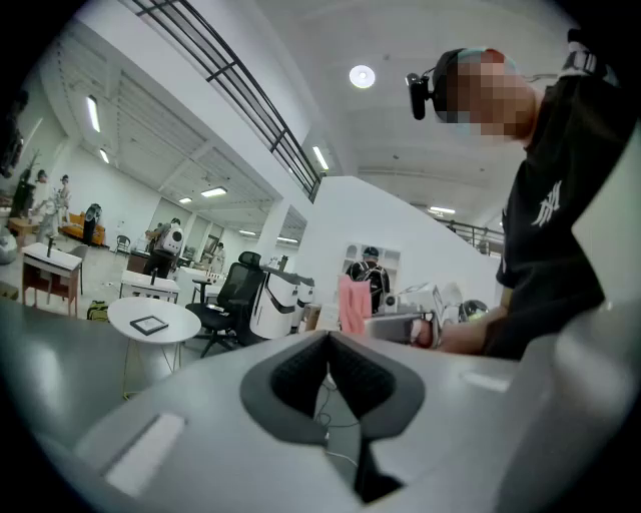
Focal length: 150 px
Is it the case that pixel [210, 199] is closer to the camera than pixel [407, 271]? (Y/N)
N.
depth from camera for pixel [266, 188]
Approx. 8.2ft.
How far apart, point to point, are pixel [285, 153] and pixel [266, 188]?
Approx. 3.1ft.
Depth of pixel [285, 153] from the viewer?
Approx. 8.9ft.
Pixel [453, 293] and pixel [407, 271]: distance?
Approx. 3.0ft.
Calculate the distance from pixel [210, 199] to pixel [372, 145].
Approx. 19.4ft.
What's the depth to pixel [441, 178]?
Approx. 15.2ft.
